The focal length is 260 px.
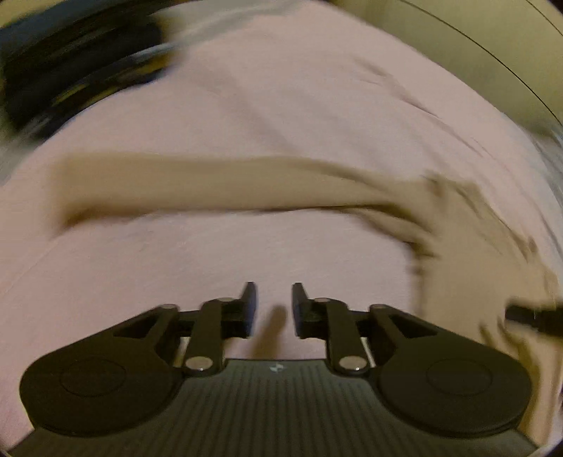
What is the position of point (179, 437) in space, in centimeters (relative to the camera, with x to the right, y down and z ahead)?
(-1.9, 4.0, 3.5)

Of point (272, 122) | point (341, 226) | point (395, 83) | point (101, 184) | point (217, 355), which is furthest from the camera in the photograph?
point (395, 83)

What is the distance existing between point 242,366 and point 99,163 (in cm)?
23.8

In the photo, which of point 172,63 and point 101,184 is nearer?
point 101,184

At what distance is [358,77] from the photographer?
1.488ft

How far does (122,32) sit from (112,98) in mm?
102

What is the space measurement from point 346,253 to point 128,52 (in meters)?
0.397

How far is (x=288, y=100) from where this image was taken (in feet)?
1.170

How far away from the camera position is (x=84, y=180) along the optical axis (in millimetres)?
194

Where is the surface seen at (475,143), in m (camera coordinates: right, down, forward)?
(0.442, -0.183, 0.442)

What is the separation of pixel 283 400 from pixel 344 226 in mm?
216

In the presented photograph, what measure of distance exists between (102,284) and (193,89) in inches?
11.89

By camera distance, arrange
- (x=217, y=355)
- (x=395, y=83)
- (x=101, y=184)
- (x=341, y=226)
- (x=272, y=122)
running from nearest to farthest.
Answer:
(x=217, y=355) → (x=101, y=184) → (x=341, y=226) → (x=272, y=122) → (x=395, y=83)

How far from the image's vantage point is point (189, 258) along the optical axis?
0.640ft

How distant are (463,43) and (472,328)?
2.027m

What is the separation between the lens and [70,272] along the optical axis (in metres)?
0.159

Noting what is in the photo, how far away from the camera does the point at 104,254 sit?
177 millimetres

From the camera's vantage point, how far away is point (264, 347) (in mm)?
171

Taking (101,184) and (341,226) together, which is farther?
(341,226)

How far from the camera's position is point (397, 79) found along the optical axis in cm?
48.9

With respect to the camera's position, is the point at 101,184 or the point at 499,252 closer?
the point at 101,184

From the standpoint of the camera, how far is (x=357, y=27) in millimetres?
658

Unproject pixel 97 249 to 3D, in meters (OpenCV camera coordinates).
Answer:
(-0.146, 0.019, 0.178)
